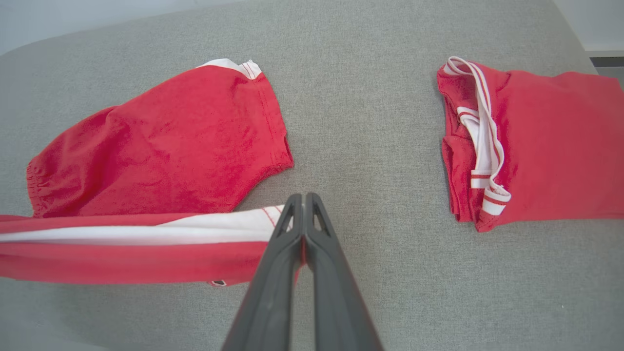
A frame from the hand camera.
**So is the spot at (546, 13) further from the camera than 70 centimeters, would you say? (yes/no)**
no

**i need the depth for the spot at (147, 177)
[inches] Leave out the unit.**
10.2

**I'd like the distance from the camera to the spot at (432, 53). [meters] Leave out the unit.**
0.286

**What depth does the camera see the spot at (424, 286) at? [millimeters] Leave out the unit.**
219

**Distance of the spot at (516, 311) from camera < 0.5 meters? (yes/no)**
yes

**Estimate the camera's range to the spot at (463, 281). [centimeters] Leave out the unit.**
21.6

